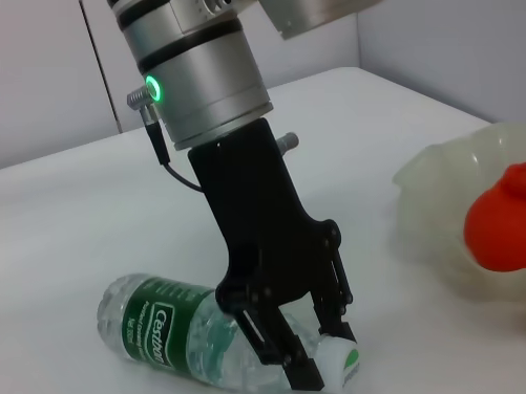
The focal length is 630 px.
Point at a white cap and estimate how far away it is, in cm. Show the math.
Location: (341, 369)
Edge pixels: (325, 392), (343, 339)
Size in the image = √((343 − 325)² + (392 − 339)²) = 56 px
Physical size ≈ 3.3 cm
Depth = focal length × physical size / size in the image = 630 × 3.3 / 56 = 37.1 cm
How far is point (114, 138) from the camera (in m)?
0.856
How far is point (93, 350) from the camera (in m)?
0.477
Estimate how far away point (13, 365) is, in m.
0.480
